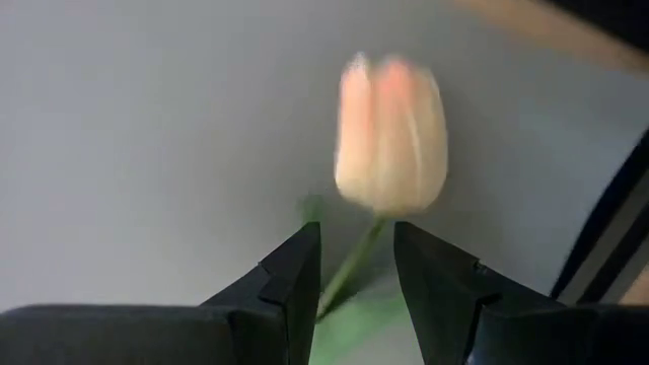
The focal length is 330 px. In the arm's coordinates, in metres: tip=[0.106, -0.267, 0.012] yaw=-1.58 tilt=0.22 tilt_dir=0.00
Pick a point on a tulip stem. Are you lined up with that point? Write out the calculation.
Tulip stem: pixel (352, 264)
Where the gripper would land: (354, 230)
Offset right in the image ≈ -0.001 m
Offset up in the image ≈ -0.013 m
Image right, in the arm's axes = (cos(yaw), sin(yaw)) = (cos(-1.58), sin(-1.58)) = (-0.009, -1.000)
Image up, in the arm's axes = (-sin(yaw), cos(yaw)) = (1.000, -0.009)
Move = offset right * image right + offset up * image up = -0.001 * (-0.009, -1.000) + (-0.013) * (1.000, -0.009) = (-0.013, 0.001) m
Goal = tip + move = (0.106, -0.267) + (-0.013, 0.001) = (0.093, -0.266) m
Distance to move = sqrt((-0.013)^2 + 0.001^2) = 0.013 m
Lined up (within 0.02 m)? 0.013 < 0.02, so yes
